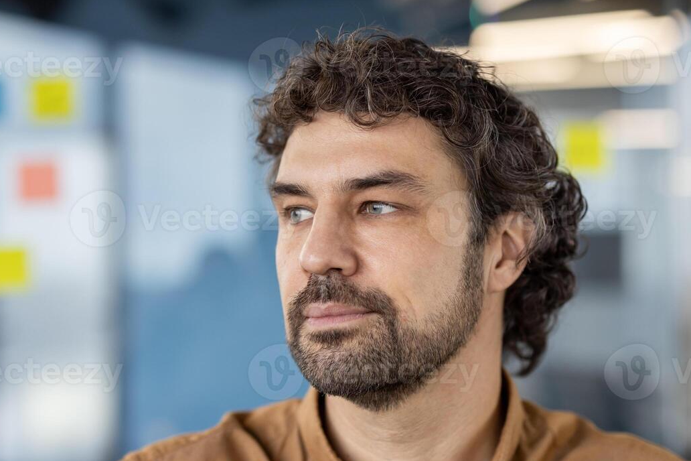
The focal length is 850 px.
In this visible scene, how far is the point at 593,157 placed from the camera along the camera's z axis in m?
2.91

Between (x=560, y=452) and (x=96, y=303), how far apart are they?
5.86 ft

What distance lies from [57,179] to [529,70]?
1664 mm

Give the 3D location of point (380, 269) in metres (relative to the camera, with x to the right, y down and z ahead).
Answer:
(0.06, 0.07, 1.52)

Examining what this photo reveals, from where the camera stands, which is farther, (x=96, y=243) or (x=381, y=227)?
(x=96, y=243)

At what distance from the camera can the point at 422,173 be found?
160 centimetres

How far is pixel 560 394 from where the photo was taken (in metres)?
2.90

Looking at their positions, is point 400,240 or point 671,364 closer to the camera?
point 400,240

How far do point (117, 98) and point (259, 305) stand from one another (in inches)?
34.5

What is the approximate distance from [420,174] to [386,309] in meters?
0.27

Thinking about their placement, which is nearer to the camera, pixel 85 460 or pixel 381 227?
pixel 381 227

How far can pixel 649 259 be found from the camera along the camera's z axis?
114 inches

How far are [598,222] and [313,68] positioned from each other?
1489 mm

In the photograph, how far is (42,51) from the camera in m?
2.90

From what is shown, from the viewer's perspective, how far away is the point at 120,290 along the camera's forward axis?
9.54 feet

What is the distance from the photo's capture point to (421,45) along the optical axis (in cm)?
181

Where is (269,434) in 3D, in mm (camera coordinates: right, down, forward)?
(-154, 412, 1702)

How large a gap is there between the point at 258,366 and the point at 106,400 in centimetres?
54

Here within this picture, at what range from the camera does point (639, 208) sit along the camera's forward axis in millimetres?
2887

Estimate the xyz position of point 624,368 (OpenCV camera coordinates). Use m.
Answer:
(0.94, 0.47, 2.87)

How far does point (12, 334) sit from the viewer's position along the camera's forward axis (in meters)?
2.89
